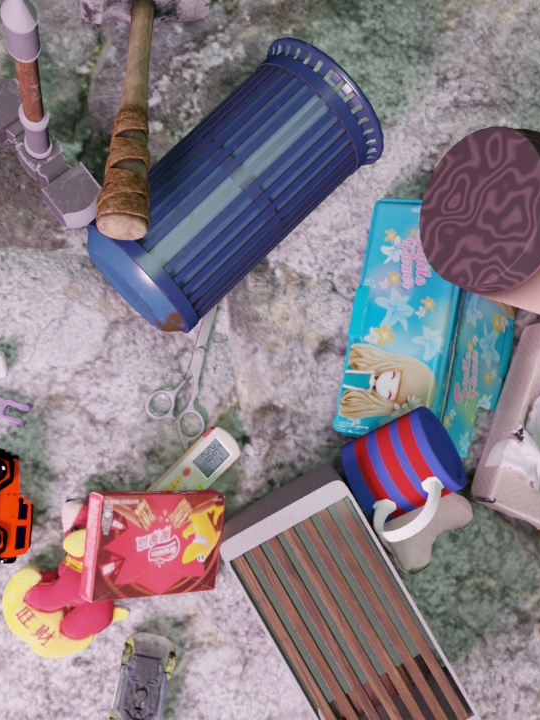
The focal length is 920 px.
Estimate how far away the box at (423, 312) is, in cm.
85.1
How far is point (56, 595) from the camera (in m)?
0.76
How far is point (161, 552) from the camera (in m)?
0.78
